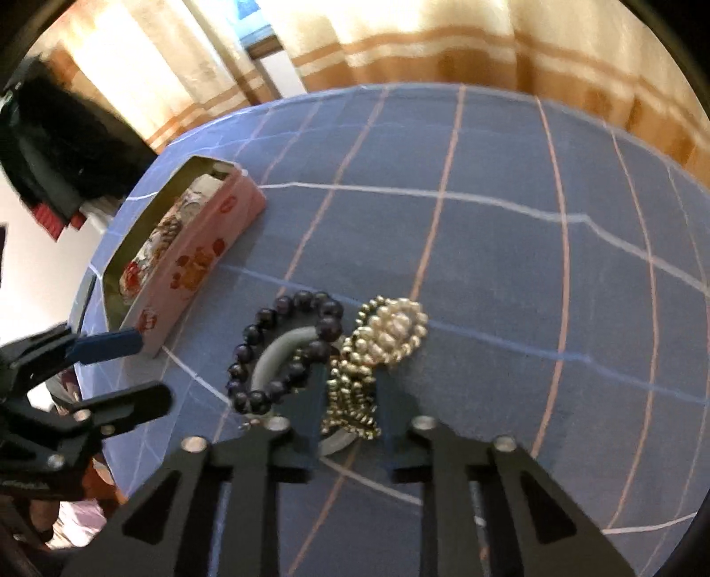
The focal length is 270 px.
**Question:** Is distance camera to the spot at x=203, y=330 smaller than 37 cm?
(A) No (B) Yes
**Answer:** (B) Yes

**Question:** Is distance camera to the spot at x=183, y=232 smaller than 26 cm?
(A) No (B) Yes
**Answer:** (B) Yes

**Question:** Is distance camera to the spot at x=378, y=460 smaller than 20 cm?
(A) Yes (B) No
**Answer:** (A) Yes

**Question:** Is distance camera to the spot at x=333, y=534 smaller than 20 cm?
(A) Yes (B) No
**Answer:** (A) Yes

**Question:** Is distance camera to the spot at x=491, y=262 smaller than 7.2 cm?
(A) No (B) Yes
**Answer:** (A) No

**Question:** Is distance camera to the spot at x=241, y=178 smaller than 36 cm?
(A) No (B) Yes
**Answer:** (B) Yes

